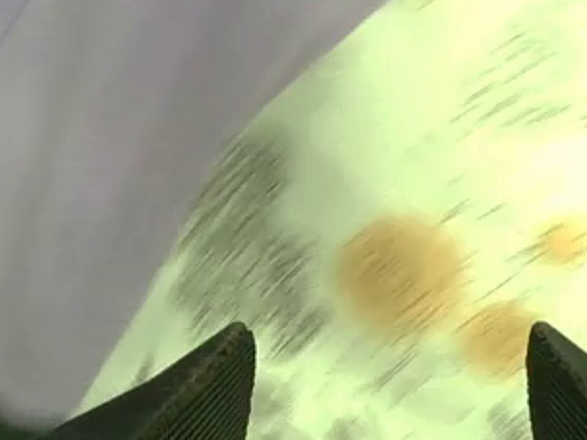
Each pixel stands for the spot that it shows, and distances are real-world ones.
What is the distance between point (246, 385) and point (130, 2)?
123 mm

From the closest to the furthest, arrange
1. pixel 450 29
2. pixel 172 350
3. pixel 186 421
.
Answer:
pixel 186 421
pixel 450 29
pixel 172 350

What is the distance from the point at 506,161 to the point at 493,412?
0.287 ft

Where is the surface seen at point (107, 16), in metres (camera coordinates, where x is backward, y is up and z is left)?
(-0.218, 0.056, 0.050)

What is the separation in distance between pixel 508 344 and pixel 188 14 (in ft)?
0.467

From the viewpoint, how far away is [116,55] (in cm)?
22.1

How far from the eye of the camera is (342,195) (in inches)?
9.09

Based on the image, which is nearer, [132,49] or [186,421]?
[186,421]

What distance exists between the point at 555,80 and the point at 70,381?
0.584ft

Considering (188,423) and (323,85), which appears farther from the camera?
(323,85)

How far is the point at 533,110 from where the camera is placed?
221 mm

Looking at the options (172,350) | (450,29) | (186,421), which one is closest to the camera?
(186,421)

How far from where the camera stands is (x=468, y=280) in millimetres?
238

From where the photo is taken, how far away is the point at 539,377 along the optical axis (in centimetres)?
12.9

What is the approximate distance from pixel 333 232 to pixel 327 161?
0.022 m

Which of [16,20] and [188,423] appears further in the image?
[16,20]

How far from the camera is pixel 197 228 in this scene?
235 mm

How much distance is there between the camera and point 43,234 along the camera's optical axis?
0.237 metres

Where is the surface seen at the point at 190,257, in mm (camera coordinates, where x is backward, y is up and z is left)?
(-238, -12, 31)

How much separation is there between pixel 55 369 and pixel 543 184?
165 millimetres

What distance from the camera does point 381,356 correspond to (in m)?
0.246

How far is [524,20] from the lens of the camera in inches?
8.42

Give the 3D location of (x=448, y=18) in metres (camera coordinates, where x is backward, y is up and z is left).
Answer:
(-0.215, 0.058, -0.045)
